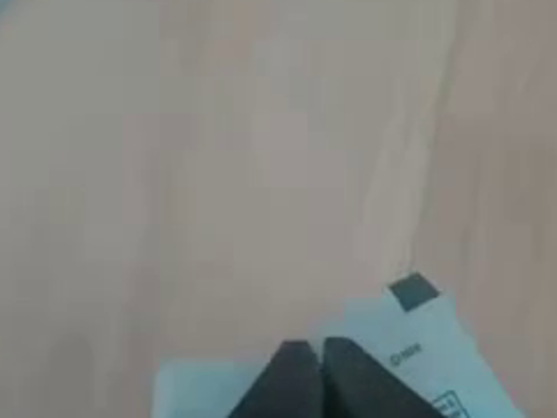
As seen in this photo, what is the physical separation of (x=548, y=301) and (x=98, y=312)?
0.082 meters

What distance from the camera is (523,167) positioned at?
0.145m

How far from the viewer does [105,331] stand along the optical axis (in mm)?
133

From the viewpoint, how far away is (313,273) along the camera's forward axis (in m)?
0.138

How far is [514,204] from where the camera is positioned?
14.3 centimetres

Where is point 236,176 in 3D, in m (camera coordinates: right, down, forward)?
(-0.008, -0.006, 0.143)

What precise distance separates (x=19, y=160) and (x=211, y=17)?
4.7 centimetres

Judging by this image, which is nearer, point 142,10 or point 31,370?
point 31,370

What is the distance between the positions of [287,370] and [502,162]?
0.070 m

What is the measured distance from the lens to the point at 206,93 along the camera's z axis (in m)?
0.147

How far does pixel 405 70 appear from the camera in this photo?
15.0 centimetres

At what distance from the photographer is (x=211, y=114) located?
146 mm

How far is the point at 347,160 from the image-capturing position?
14.4 centimetres

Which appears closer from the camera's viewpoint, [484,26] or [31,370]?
[31,370]

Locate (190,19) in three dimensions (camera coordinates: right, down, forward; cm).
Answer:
(-1.8, -3.7, 15.2)

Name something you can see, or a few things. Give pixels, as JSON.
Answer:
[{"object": "sachet", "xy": [454, 384]}]
